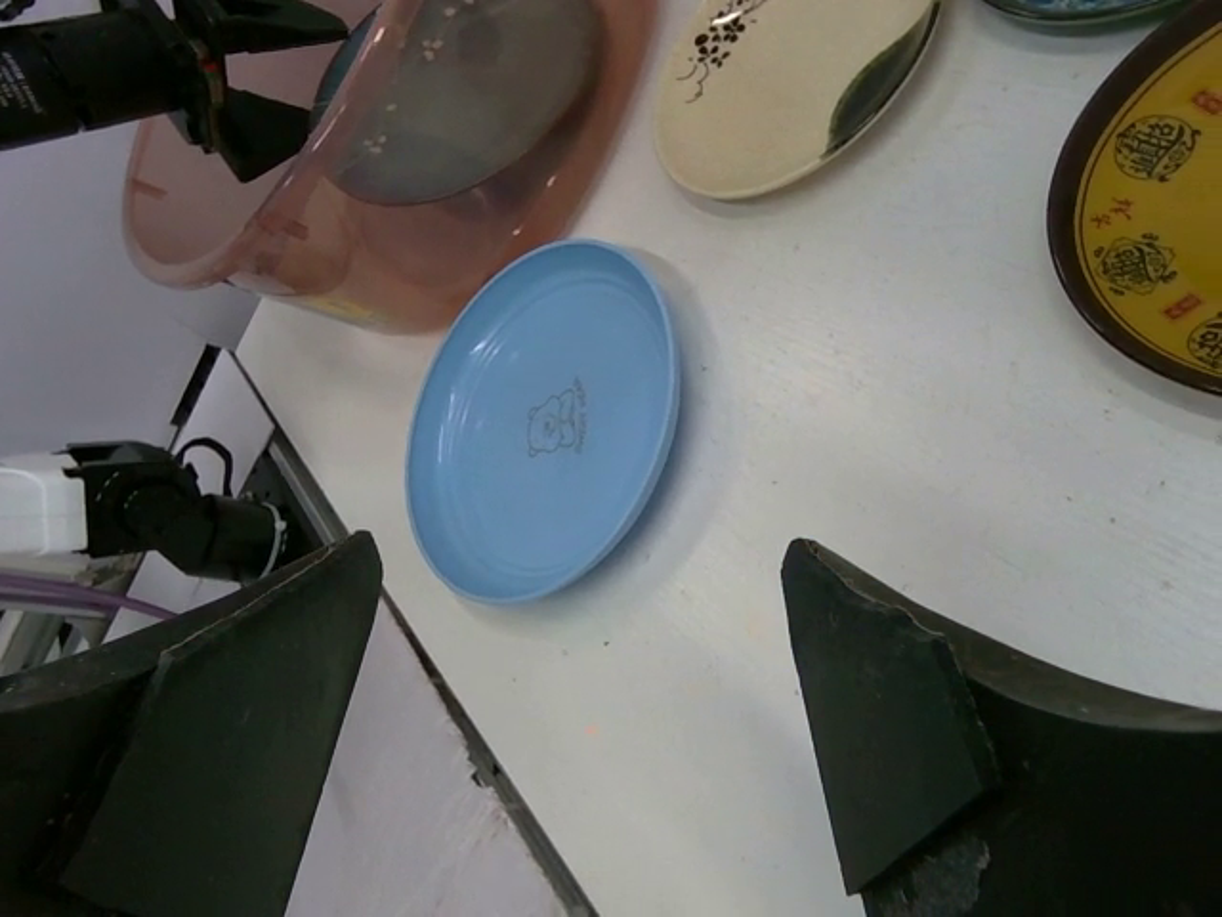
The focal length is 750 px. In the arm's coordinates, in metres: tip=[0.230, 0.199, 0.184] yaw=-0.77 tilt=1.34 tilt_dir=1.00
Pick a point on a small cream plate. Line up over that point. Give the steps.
Small cream plate: at (774, 85)
Going straight down, the gripper lands at: (891, 650)
Error right in the picture ≈ -0.016 m
Error up in the picture ≈ 0.278 m
Picture right, in the arm's axes = (cos(yaw), sin(yaw)) = (cos(-0.77), sin(-0.77)) = (0.718, -0.696)
Picture up, in the arm's axes = (-sin(yaw), cos(yaw)) = (0.696, 0.718)
Move = error right * picture right + error up * picture up = -0.016 * (0.718, -0.696) + 0.278 * (0.696, 0.718) = (0.182, 0.211) m
Goal = tip + move = (0.230, 0.199) + (0.182, 0.211) = (0.412, 0.410) m
Distance to move = sqrt(0.182^2 + 0.211^2) = 0.279 m
Lined up before the move (within 0.02 m)? 0.279 >= 0.02, so no
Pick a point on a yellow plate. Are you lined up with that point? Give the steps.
Yellow plate: at (1135, 205)
Going straight down, the gripper lands at: (891, 650)
Error right in the picture ≈ 0.106 m
Error up in the picture ≈ 0.136 m
Picture right, in the arm's axes = (cos(yaw), sin(yaw)) = (cos(-0.77), sin(-0.77)) = (0.718, -0.696)
Picture up, in the arm's axes = (-sin(yaw), cos(yaw)) = (0.696, 0.718)
Move = error right * picture right + error up * picture up = 0.106 * (0.718, -0.696) + 0.136 * (0.696, 0.718) = (0.171, 0.024) m
Goal = tip + move = (0.230, 0.199) + (0.171, 0.024) = (0.401, 0.223) m
Distance to move = sqrt(0.171^2 + 0.024^2) = 0.173 m
Lined up (within 0.02 m)? 0.173 >= 0.02, so no
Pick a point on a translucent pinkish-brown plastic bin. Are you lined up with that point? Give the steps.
Translucent pinkish-brown plastic bin: at (291, 237)
Going straight down, the gripper lands at: (891, 650)
Error right in the picture ≈ -0.219 m
Error up in the picture ≈ 0.204 m
Picture right, in the arm's axes = (cos(yaw), sin(yaw)) = (cos(-0.77), sin(-0.77)) = (0.718, -0.696)
Picture up, in the arm's axes = (-sin(yaw), cos(yaw)) = (0.696, 0.718)
Move = error right * picture right + error up * picture up = -0.219 * (0.718, -0.696) + 0.204 * (0.696, 0.718) = (-0.015, 0.299) m
Goal = tip + move = (0.230, 0.199) + (-0.015, 0.299) = (0.215, 0.498) m
Distance to move = sqrt((-0.015)^2 + 0.299^2) = 0.299 m
Lined up (within 0.02 m)? 0.299 >= 0.02, so no
